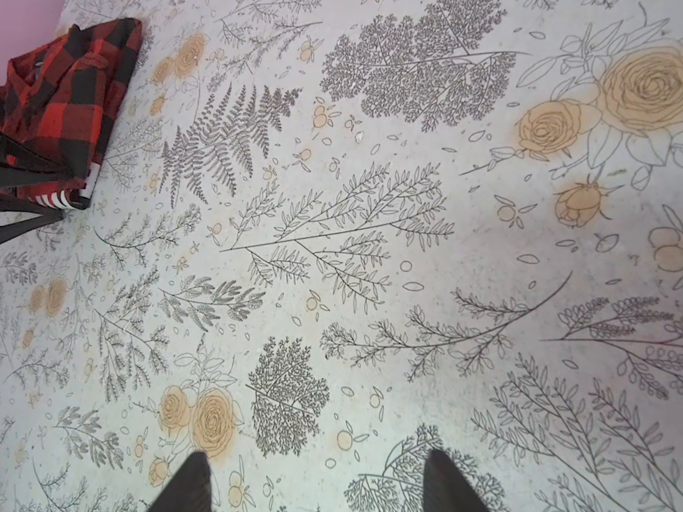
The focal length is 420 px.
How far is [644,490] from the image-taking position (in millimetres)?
163

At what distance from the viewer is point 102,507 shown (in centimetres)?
30.8

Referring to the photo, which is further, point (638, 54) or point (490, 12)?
point (490, 12)

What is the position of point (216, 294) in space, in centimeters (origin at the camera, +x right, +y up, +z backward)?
(-9.0, -2.5, -30.0)

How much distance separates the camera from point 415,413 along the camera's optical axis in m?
0.210

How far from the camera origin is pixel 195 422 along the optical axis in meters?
0.281

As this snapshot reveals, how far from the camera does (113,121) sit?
0.441 m

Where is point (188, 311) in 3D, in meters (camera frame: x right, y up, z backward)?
(-0.114, -0.038, -0.311)

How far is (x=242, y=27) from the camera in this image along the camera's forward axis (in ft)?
1.184

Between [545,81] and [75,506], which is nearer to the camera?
[545,81]

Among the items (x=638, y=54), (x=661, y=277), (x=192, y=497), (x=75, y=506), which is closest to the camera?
(x=192, y=497)

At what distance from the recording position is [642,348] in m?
0.173

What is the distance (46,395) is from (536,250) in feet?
1.399

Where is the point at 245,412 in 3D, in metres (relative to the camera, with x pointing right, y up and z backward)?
(-0.060, -0.090, -0.262)

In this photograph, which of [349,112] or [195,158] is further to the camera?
[195,158]

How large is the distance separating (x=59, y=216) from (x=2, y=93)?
0.902 feet

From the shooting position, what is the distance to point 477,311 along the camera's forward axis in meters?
0.207

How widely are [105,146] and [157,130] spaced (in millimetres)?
89

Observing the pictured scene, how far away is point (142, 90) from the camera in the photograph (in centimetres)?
42.6

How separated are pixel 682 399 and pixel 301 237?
0.195m

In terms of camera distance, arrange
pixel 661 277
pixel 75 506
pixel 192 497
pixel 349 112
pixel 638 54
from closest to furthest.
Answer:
pixel 192 497
pixel 661 277
pixel 638 54
pixel 349 112
pixel 75 506

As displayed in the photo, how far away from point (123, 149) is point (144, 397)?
240mm

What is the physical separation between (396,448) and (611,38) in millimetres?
209
